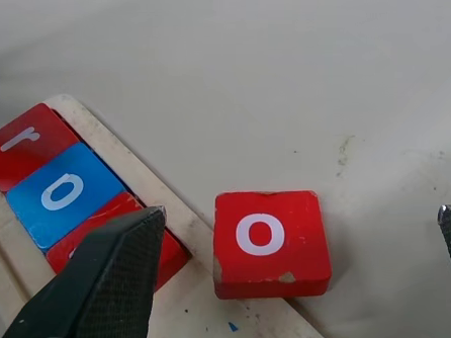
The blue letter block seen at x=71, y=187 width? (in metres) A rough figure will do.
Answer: 0.03 metres
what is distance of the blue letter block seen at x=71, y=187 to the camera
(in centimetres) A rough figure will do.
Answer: 13 centimetres
